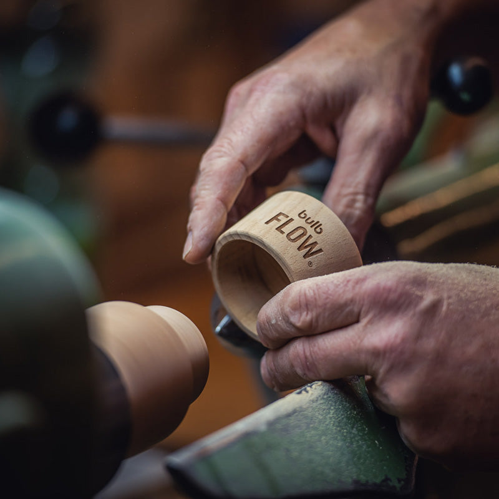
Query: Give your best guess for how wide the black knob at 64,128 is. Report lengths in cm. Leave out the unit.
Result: 4.4
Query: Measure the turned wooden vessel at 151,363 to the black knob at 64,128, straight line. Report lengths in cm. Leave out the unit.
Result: 26.3
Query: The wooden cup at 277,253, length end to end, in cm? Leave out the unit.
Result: 6.0
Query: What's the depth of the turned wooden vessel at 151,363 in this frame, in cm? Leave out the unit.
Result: 34.4
